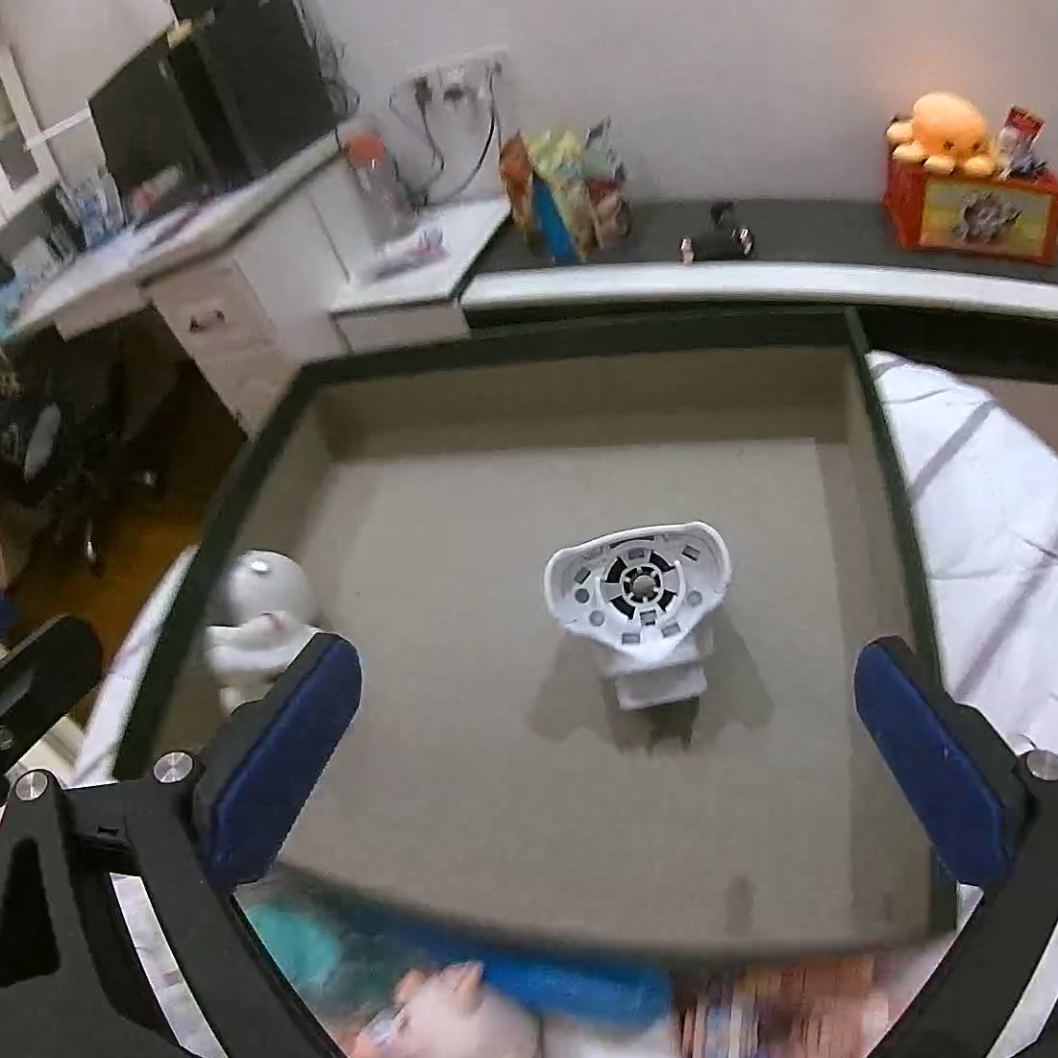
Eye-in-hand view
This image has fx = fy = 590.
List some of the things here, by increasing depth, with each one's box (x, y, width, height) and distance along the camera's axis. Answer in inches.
1. white plastic part: [544, 522, 187, 187]; 7.2 in
2. white figurine: [205, 551, 115, 163]; 8.0 in
3. orange plush toy: [887, 92, 109, 87]; 28.6 in
4. snack bag: [996, 107, 50, 71]; 31.2 in

